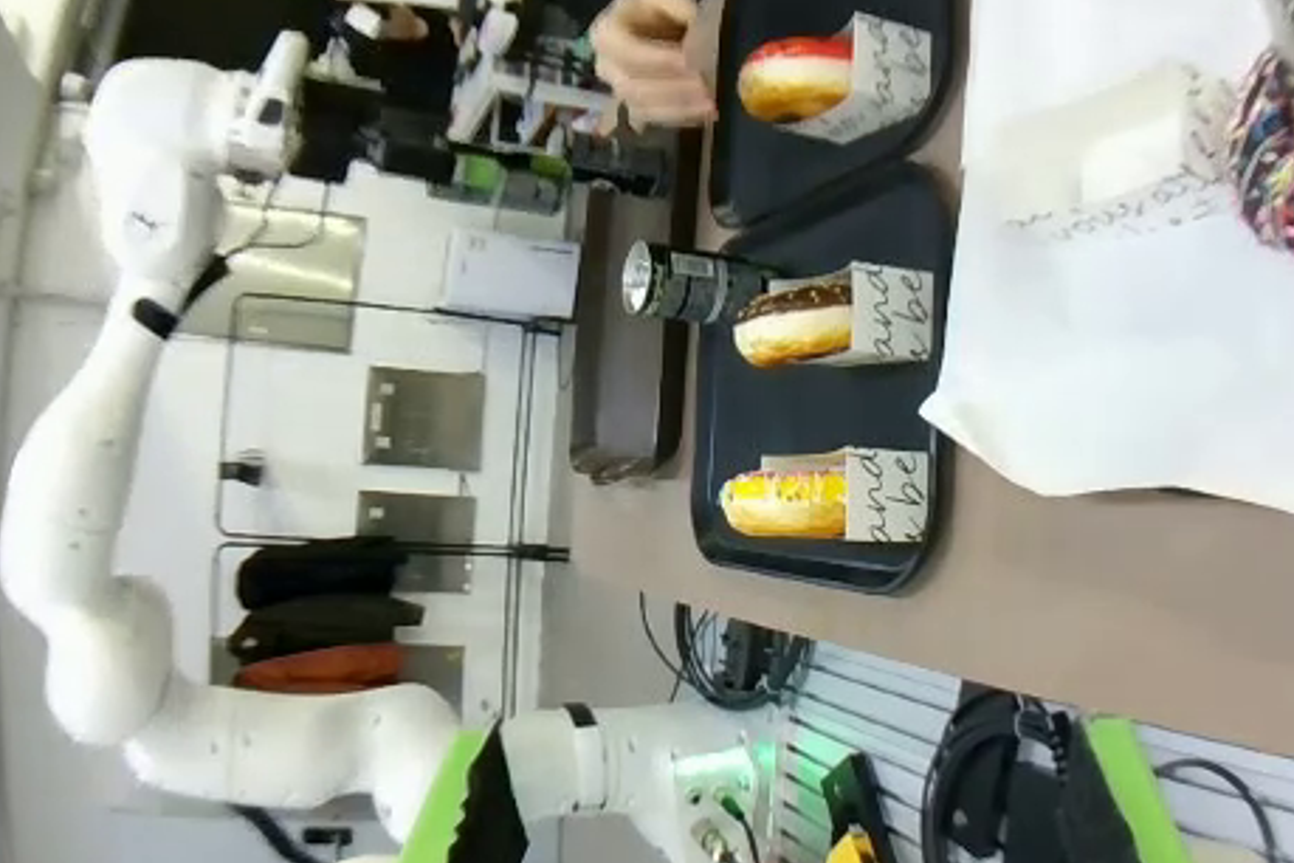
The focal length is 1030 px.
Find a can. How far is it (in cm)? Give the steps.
Position in the image: (666, 283)
Endpoints: (688, 321), (701, 251)
Size in pixels = sqrt((701 - 688)**2 + (321 - 251)**2) = 71 px
Physical size ~ 4.7 cm
Depth = focal length * physical size / size in pixels = 1030 * 4.7 / 71 = 68.2 cm
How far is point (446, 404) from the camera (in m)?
3.724
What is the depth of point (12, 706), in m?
3.175
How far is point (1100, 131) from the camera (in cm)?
40.5
